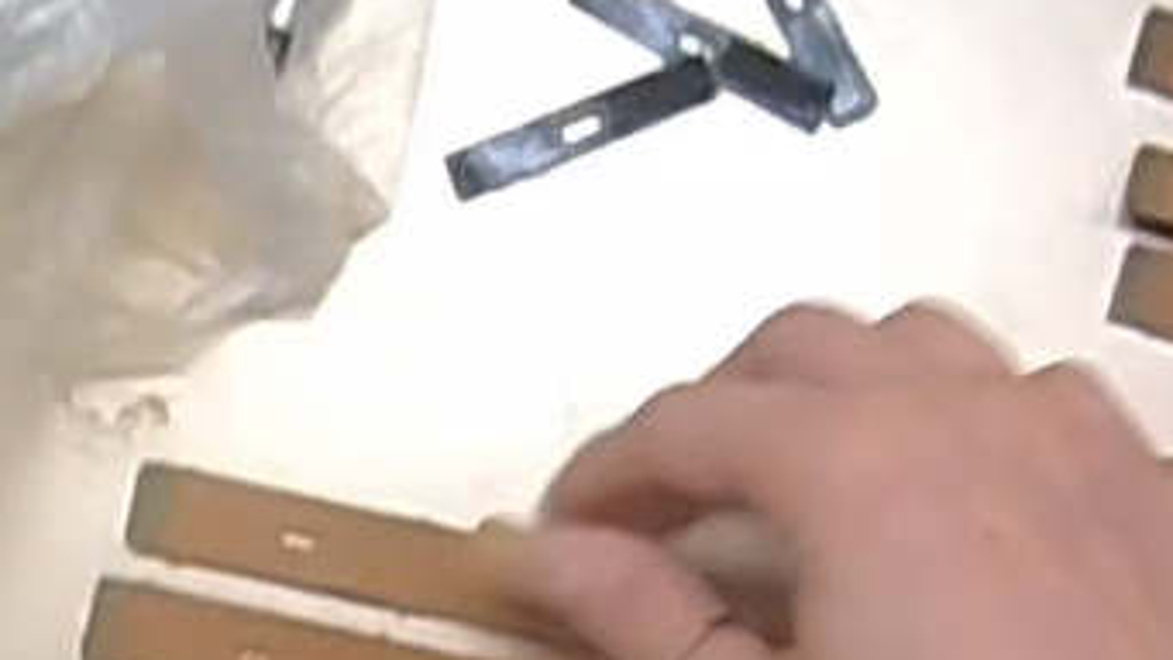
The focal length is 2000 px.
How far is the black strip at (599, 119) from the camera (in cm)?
37.6
